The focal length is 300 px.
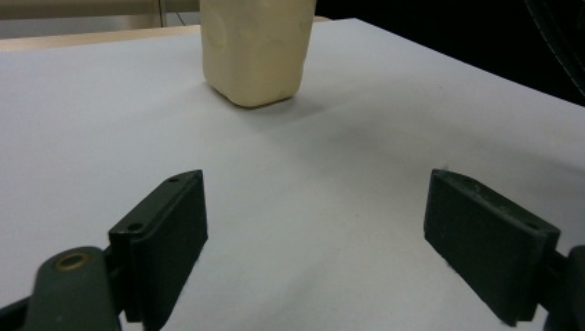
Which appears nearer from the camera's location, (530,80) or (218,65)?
(218,65)

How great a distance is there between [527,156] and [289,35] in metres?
0.27

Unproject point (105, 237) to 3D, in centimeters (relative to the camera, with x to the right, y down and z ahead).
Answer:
(-10.4, 4.0, 16.6)

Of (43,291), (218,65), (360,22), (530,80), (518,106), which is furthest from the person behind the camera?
(530,80)

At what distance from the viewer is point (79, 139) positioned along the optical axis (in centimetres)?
22.2

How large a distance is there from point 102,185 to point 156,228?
0.514 ft

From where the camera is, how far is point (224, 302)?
0.15 meters

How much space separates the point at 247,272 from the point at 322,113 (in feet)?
0.63

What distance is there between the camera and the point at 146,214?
71mm

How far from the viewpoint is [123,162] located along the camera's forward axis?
0.697 feet

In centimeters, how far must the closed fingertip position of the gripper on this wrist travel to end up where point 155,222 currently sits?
6.1

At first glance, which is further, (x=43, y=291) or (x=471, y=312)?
(x=471, y=312)

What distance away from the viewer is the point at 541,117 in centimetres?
39.4

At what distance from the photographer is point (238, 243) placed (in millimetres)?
177

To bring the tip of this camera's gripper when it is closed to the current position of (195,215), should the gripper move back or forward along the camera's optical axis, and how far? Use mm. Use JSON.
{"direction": "back", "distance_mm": 25}

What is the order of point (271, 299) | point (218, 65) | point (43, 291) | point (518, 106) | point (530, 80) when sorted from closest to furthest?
point (43, 291) < point (271, 299) < point (218, 65) < point (518, 106) < point (530, 80)

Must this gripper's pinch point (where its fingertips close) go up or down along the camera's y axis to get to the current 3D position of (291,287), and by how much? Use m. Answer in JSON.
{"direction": "down", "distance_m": 0.058}

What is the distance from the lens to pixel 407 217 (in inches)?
8.48

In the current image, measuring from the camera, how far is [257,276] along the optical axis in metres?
0.16

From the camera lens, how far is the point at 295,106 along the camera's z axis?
314 millimetres

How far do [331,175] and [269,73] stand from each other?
11.0 centimetres

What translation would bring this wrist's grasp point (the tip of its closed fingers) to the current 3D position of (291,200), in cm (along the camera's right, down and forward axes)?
(-1.0, 1.7, 9.7)

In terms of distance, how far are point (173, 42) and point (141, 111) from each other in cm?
17.5

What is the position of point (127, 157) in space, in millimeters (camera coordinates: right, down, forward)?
(-120, -6, 216)

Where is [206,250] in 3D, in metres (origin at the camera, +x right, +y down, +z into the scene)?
(-0.049, 0.048, 0.170)

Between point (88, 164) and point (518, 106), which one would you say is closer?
point (88, 164)

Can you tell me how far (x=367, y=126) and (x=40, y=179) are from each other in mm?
269
